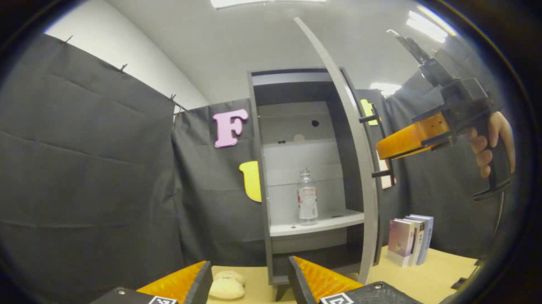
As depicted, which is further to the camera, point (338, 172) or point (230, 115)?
point (230, 115)

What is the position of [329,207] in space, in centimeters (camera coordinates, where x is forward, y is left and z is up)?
(69.8, -25.4, -25.9)

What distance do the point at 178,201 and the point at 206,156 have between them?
404 millimetres

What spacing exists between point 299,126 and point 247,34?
6.969ft

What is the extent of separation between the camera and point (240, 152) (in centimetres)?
116.7

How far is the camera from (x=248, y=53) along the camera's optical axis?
92.18 inches

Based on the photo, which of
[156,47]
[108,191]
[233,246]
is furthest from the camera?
[156,47]

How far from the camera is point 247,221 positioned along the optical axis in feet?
3.539

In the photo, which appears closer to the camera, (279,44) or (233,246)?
(233,246)

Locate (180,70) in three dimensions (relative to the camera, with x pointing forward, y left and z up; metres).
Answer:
(2.426, 1.423, 1.589)

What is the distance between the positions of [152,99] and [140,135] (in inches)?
16.10

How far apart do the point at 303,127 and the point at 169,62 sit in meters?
2.588

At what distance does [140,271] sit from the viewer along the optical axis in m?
0.520

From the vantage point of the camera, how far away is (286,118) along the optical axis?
0.782 metres

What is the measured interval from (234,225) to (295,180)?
63.5cm

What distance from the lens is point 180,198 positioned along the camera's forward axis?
1064 millimetres

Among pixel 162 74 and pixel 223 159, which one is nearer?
pixel 223 159

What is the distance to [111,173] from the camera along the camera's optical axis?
2.055 feet

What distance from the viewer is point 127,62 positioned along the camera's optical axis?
3.947 feet

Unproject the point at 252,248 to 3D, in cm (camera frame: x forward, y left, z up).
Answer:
(103.5, 10.6, -73.7)

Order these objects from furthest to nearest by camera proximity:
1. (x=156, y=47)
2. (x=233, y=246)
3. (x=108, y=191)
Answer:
(x=156, y=47) > (x=233, y=246) > (x=108, y=191)

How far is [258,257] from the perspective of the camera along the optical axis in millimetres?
1018

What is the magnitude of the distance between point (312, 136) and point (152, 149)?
99.9 centimetres
